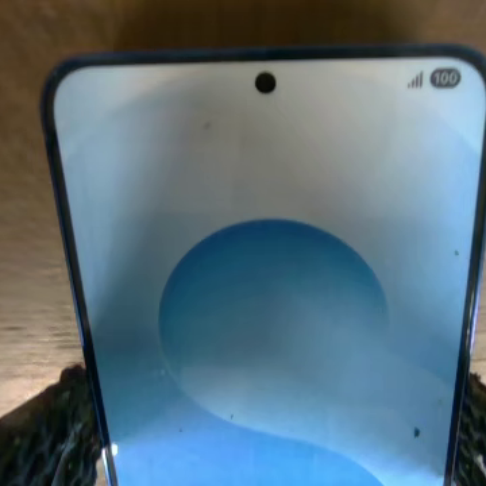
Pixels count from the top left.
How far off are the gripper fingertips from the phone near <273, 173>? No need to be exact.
2 inches
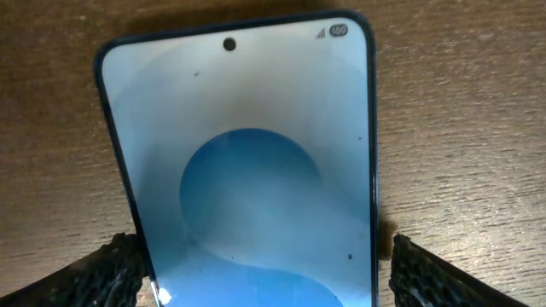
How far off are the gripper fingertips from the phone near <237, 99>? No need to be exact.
2 inches
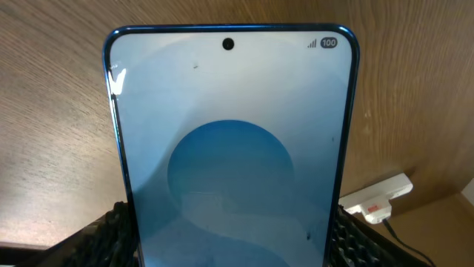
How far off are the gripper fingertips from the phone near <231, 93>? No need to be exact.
2 inches
